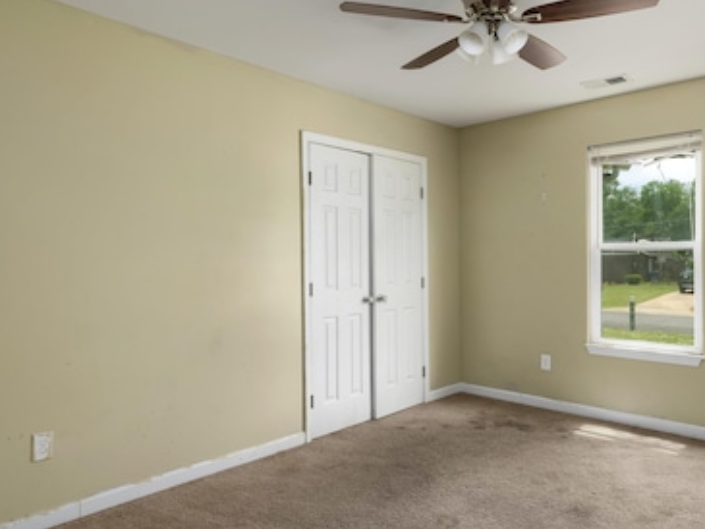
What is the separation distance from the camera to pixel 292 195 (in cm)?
383

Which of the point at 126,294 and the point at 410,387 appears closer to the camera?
the point at 126,294

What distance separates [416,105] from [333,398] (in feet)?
7.73

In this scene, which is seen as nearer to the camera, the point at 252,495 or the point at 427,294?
the point at 252,495

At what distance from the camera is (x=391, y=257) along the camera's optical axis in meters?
4.51

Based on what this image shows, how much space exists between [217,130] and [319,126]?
831 mm

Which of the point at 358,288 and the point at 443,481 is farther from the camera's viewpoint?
the point at 358,288

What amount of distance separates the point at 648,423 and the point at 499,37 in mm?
3044

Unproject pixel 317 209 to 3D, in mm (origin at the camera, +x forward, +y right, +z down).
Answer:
(3987, -231, -386)

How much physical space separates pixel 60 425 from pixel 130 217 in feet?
3.59

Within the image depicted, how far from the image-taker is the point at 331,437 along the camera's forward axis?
12.9 feet

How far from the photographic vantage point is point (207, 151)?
3.40m

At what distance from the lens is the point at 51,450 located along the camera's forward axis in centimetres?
275

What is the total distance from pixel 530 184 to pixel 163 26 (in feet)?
9.76

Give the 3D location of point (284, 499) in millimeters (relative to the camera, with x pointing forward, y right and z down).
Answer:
(2941, -347, 1243)

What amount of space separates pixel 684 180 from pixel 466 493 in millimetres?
2690

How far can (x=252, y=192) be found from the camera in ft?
11.9

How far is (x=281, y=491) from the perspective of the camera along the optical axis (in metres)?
3.04

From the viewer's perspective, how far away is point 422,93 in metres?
4.10

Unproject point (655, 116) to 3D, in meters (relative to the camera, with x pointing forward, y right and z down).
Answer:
(3.85, 2.18, -1.05)

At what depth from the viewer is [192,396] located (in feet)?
10.8

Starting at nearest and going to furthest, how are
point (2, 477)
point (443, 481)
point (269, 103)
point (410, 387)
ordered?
point (2, 477), point (443, 481), point (269, 103), point (410, 387)

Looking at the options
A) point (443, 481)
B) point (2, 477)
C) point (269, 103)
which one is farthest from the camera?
point (269, 103)
